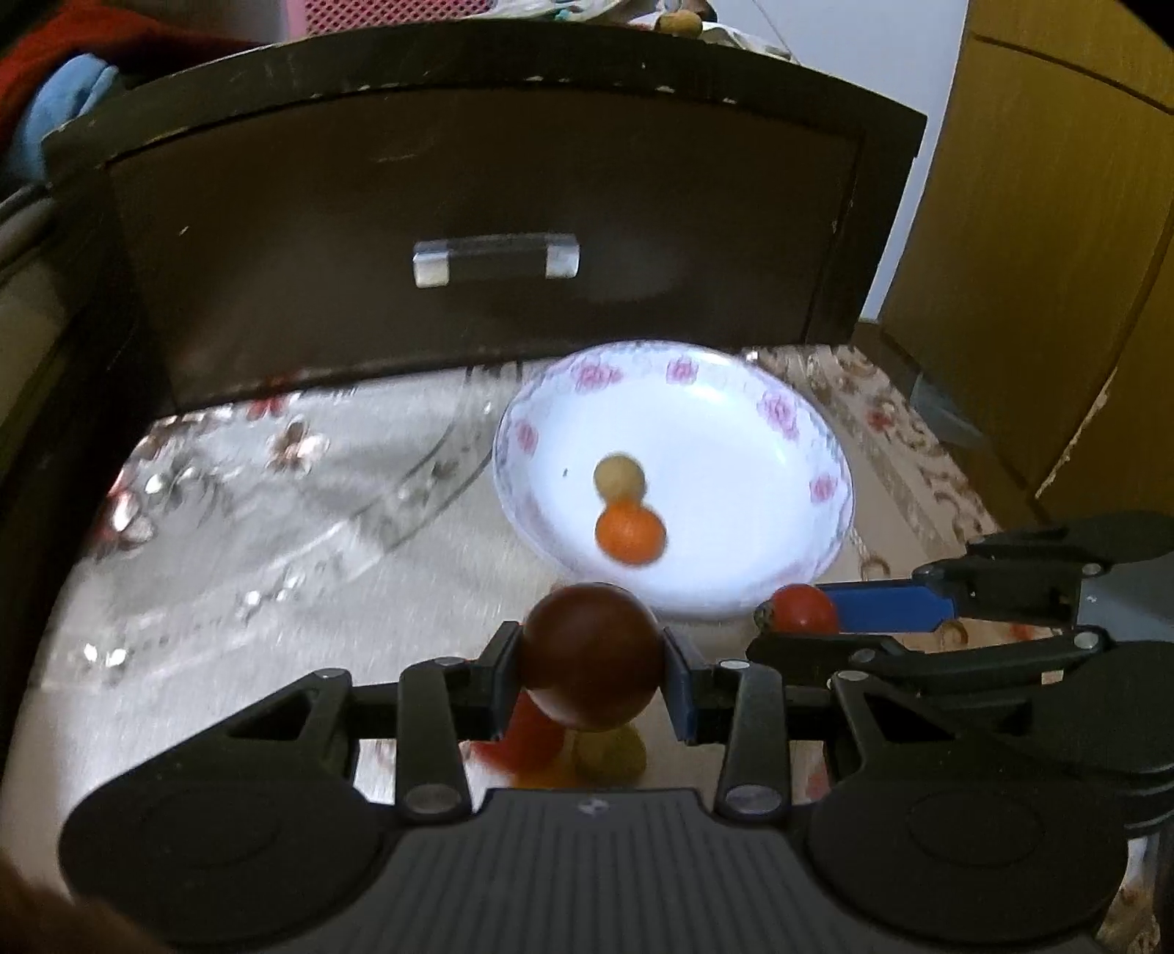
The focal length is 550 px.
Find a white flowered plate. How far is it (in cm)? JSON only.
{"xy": [735, 410], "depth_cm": 31.6}
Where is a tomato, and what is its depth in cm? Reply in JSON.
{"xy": [804, 608], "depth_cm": 16.6}
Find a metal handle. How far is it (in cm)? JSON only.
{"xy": [496, 259], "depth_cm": 26.8}
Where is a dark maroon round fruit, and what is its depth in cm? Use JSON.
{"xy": [589, 655], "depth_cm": 12.6}
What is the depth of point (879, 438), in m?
0.334
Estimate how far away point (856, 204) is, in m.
0.293
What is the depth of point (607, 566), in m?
0.244
